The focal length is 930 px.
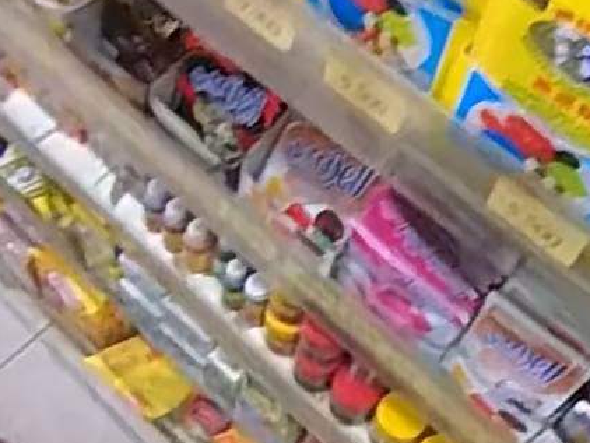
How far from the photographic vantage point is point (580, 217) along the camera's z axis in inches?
17.50

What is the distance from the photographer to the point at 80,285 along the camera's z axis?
1366mm

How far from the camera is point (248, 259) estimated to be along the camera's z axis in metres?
0.88

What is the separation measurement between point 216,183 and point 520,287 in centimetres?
25.5

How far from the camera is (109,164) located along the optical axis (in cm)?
103.2

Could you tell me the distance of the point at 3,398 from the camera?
1738 millimetres

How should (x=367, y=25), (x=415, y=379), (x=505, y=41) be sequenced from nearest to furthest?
(x=505, y=41), (x=367, y=25), (x=415, y=379)

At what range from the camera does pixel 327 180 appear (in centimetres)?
71.3

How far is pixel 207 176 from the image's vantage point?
753 millimetres

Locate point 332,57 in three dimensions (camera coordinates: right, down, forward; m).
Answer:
(0.020, -0.087, 0.497)

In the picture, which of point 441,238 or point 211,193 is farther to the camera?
point 211,193

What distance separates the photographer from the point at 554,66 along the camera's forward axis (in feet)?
1.31

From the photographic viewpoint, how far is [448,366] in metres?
0.67

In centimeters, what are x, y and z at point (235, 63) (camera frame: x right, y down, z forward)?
(-4.5, -12.0, 70.5)

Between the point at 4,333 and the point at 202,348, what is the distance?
770 millimetres

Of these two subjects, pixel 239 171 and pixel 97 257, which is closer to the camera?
pixel 239 171

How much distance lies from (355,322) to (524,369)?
13.8 centimetres

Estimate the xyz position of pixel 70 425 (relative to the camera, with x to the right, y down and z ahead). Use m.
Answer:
(-0.415, 0.378, 1.714)

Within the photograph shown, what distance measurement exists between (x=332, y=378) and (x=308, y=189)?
0.807 feet

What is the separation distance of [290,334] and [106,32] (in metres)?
0.33

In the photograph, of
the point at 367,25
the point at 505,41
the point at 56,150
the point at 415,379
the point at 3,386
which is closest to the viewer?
the point at 505,41

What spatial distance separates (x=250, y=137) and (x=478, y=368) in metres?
0.25

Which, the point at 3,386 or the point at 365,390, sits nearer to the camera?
the point at 365,390
